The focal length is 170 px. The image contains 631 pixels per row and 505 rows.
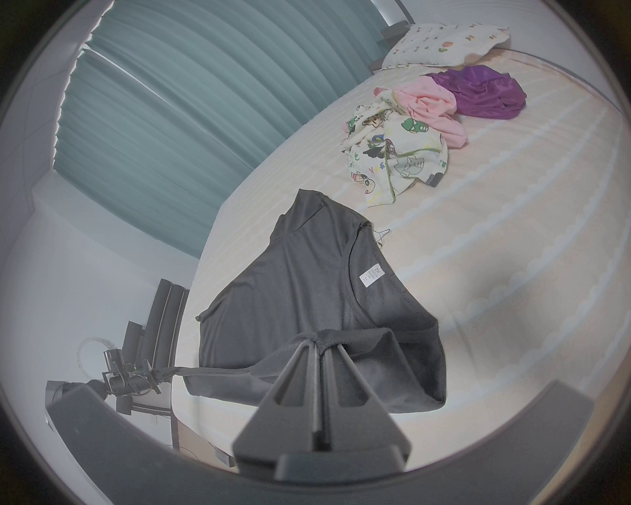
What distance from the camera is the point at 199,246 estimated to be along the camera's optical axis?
7.133 feet

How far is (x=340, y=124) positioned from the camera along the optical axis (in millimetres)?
578

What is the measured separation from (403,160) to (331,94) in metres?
1.385

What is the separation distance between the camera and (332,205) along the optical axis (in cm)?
33.1

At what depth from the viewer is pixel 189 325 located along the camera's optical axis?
24.06 inches

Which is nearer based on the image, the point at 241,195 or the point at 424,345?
the point at 424,345

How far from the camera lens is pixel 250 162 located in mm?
1390

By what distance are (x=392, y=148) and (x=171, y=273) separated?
2.637m

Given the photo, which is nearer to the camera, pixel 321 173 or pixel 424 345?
pixel 424 345

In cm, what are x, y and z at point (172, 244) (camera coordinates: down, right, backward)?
(-10.2, -205.0, -201.0)

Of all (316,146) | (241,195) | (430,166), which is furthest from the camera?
(241,195)

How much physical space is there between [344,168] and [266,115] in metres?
1.233

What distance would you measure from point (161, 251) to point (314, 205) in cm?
257.1

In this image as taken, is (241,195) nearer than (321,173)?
No

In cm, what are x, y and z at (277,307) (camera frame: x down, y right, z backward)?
(10.5, -6.9, -30.6)

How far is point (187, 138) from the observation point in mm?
1114

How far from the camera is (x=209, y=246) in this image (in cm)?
97.1

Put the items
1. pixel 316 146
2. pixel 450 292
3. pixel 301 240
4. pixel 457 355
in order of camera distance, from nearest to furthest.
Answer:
pixel 457 355 < pixel 450 292 < pixel 301 240 < pixel 316 146

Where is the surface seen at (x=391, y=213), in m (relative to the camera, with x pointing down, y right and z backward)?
(-0.060, 0.122, -0.252)

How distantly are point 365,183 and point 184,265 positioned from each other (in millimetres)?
2638

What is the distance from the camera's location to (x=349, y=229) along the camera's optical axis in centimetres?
28.2

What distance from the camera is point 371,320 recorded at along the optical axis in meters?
0.193

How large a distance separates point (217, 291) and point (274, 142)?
1.312 m
